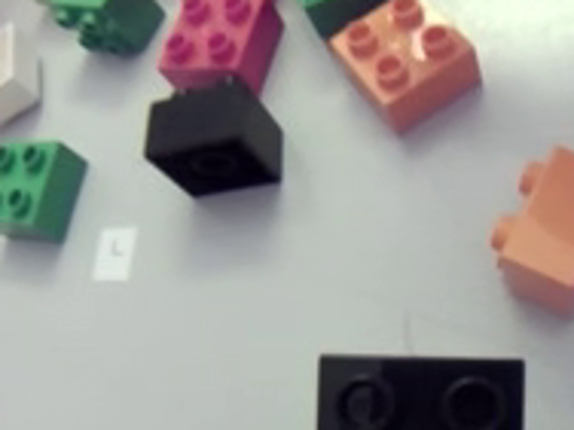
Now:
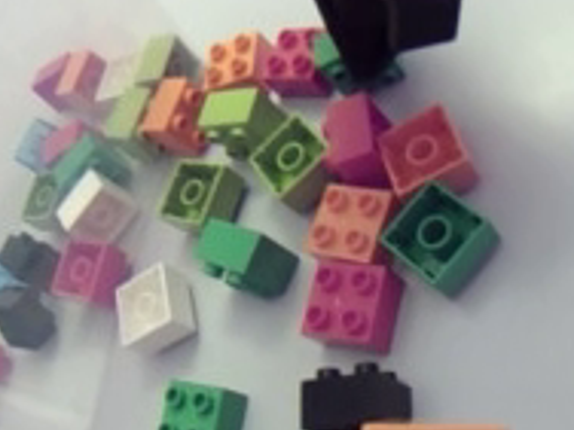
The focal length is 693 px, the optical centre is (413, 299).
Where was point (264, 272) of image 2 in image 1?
[125, 24]
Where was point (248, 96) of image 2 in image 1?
out of view
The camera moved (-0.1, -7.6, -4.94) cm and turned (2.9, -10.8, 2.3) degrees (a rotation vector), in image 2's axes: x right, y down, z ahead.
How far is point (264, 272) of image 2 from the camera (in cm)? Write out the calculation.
In image 1: (125, 24)
Lens distortion: too large to triangulate
Estimated depth ~ 28.9 cm
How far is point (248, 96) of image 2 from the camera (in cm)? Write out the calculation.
In image 1: out of view, so can't triangulate
Estimated depth ~ 30.9 cm
